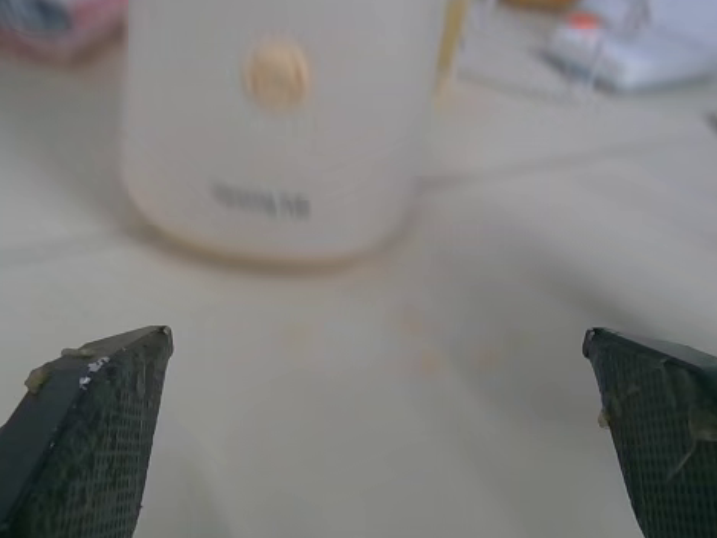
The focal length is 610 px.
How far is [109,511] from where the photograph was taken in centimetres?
6.9

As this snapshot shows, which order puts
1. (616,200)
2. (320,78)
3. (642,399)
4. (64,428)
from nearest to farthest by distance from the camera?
(64,428), (642,399), (320,78), (616,200)

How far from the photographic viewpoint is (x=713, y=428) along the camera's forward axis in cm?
7.1

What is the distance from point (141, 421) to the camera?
0.275 ft

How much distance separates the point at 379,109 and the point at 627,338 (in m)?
0.15

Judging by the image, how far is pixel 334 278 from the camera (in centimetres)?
25.4

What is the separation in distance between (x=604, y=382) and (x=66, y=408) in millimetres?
78

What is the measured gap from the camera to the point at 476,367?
223mm

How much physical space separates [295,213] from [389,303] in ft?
0.18

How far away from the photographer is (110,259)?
0.23m

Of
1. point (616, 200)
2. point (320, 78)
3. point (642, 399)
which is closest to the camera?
point (642, 399)

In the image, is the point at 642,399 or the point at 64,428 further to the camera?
the point at 642,399

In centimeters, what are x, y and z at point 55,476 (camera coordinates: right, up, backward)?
(-3.0, -2.1, -5.8)

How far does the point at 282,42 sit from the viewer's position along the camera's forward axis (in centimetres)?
19.7

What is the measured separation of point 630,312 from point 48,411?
0.26 meters

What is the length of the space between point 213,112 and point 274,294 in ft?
0.24

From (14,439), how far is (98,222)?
0.680 feet

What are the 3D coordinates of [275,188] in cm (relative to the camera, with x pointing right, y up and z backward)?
(-3.0, 2.9, -22.0)

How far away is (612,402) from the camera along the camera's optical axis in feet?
0.31

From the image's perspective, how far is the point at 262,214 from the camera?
224 millimetres

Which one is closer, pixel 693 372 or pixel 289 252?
pixel 693 372

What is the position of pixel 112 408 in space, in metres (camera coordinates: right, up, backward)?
(-0.030, -0.017, -0.072)

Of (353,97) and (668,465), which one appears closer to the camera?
(668,465)
